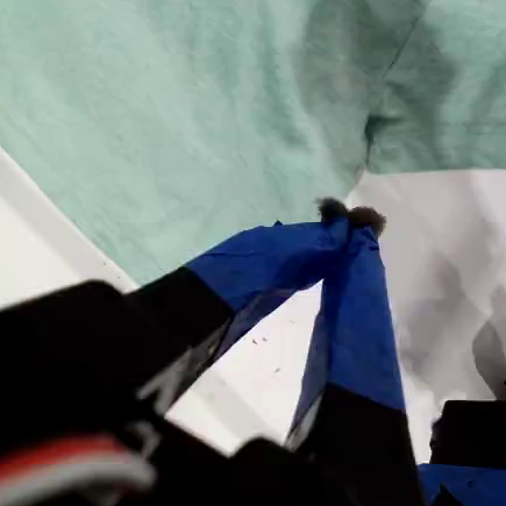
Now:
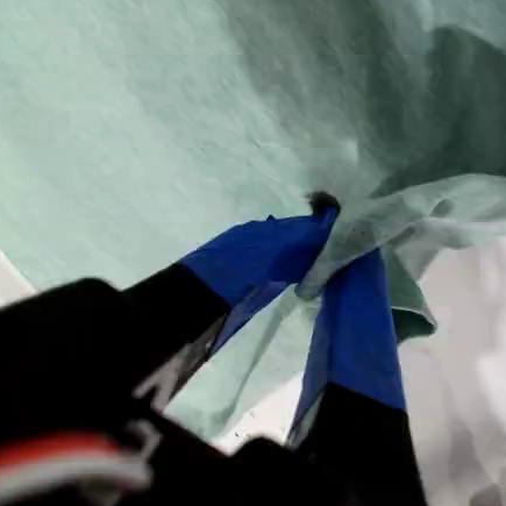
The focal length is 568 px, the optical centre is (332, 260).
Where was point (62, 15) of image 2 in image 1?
out of view
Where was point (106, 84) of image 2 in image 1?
[126, 1]
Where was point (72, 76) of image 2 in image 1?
[101, 1]
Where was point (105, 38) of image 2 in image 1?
out of view
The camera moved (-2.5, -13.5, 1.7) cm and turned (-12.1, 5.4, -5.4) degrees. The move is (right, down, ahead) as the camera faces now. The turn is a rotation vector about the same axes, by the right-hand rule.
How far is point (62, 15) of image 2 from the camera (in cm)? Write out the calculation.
Match in image 1: out of view, so can't triangulate
Depth by eye ≈ 22.9 cm
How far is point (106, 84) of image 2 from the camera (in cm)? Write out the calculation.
Match in image 1: (126, 1)
Lens distortion: small
With the camera's turn undone = (126, 1) rotated by (12.1, -5.4, 5.4) degrees = (65, -203)
Shift in y = -203 - 84 = -287 px
Pixels from centre = -203 - 260 = -463 px
Depth = (focal length * move down - pixels from centre * move ahead) / shift = (568 * (-13.5) - (-463) * 1.7) / (-287) = (-7668 - (-787.1)) / (-287) = -6880.9 / (-287) = 24.0 cm
